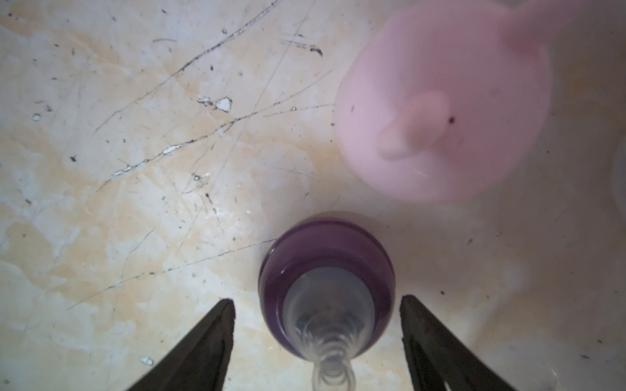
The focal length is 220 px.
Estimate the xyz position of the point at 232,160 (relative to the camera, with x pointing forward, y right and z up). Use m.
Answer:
(0.107, -0.041, 0.015)

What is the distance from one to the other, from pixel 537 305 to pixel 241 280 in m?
0.166

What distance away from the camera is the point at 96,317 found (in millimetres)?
122

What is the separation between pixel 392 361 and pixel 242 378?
89 millimetres

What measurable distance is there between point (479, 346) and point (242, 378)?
0.458ft

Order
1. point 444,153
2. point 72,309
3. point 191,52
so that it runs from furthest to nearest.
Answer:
point 72,309 > point 191,52 > point 444,153

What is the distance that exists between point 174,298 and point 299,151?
102mm

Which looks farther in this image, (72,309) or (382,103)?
(72,309)

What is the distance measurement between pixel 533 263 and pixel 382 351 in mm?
94

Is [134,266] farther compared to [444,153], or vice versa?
[134,266]

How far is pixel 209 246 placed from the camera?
11.5cm

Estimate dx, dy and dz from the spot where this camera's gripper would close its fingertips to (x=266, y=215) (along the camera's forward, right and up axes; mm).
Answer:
(17, -26, 40)

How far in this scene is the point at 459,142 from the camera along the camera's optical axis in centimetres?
6.1

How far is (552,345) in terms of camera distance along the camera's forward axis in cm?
12.7

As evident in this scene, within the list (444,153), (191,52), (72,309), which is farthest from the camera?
(72,309)

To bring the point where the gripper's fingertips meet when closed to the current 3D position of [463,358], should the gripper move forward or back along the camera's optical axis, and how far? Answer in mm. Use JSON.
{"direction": "back", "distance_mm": 32}

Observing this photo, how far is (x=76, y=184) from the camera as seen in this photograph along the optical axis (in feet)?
0.356

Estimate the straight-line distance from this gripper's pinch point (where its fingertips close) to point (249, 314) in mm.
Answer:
48

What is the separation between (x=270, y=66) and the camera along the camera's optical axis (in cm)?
10.0

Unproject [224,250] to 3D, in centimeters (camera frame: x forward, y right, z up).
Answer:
(11.6, -4.8, -2.8)

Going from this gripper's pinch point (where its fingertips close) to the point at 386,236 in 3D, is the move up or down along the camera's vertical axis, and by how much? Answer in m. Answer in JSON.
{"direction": "up", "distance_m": 0.029}

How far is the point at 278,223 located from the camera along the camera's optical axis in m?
0.113

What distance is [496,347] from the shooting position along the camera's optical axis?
0.127m

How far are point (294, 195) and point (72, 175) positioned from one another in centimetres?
11.0

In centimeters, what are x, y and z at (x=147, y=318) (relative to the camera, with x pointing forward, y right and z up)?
(12.2, -9.4, -6.6)

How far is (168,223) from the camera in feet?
0.369

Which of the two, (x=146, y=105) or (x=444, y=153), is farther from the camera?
(x=146, y=105)
